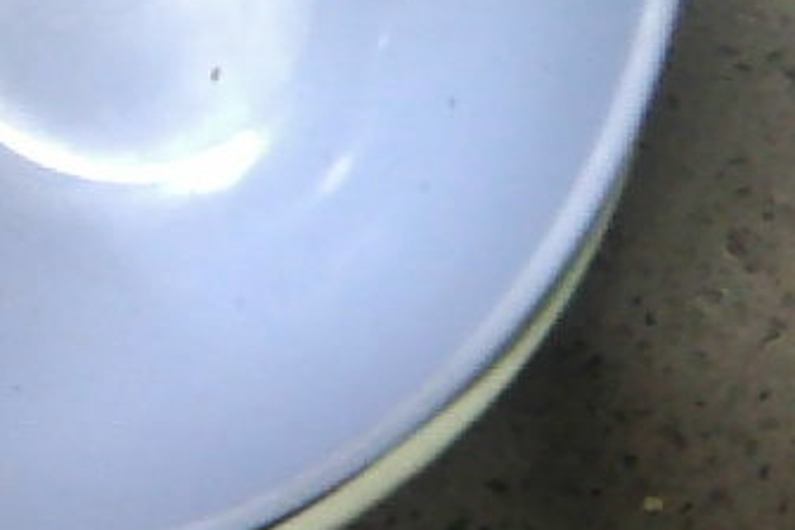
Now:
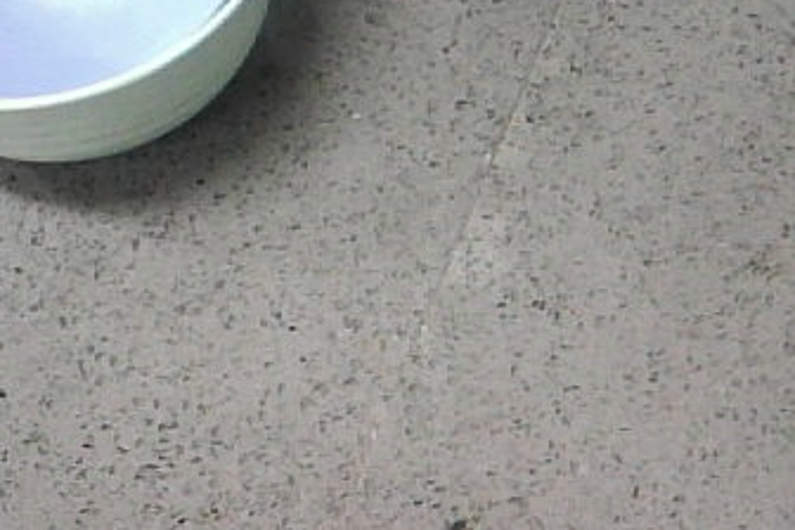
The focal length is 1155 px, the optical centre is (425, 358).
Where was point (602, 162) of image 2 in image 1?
out of view
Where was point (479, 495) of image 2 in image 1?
out of view
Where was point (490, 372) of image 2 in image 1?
out of view
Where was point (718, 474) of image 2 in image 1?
out of view
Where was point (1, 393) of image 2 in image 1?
out of view
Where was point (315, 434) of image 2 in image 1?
out of view
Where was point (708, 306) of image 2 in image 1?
out of view
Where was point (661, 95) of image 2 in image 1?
out of view
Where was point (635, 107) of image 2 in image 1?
out of view
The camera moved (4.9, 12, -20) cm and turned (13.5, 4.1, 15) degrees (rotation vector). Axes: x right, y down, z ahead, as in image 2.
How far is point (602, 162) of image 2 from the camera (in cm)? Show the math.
Same point in image 1: out of view, so can't triangulate
Depth ≈ 33.6 cm
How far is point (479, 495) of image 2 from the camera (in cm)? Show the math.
Same point in image 1: out of view, so can't triangulate
Depth ≈ 29.1 cm
